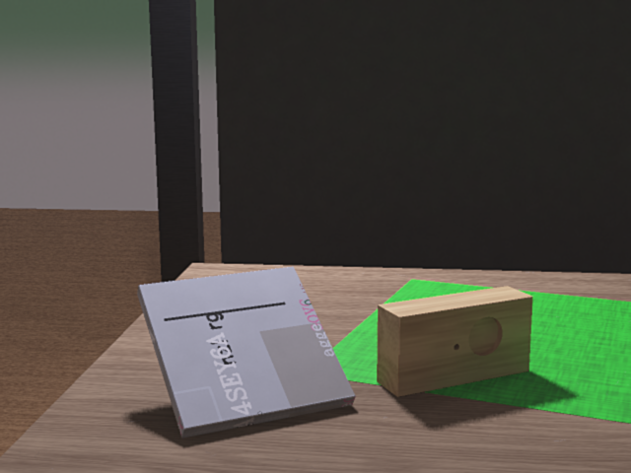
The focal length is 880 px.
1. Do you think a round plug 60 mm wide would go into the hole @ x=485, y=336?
Nope.
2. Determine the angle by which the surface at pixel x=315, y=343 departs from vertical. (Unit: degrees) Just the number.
58
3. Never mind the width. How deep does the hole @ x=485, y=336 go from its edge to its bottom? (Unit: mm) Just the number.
6
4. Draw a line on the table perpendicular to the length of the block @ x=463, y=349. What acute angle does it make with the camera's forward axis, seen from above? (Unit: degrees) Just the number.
25
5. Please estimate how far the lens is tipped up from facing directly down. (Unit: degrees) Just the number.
77
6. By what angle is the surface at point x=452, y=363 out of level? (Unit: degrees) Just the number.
90
